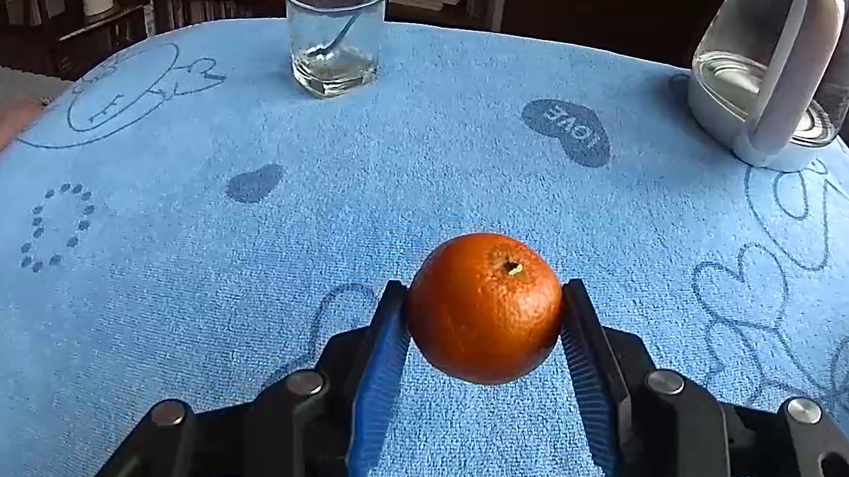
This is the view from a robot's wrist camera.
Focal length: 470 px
the orange at pixel (482,297) span across (cm): 3.7
real distance the small tumbler at pixel (333,51) to the orange at pixel (482,297) (cm): 26.3
which nearer the small tumbler vs the orange at pixel (482,297): orange
